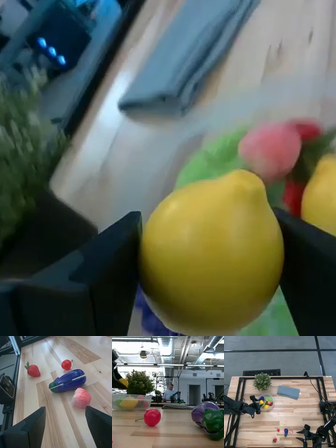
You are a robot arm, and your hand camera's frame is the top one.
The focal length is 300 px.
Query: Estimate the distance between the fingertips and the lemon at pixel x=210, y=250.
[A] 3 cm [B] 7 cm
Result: [A]
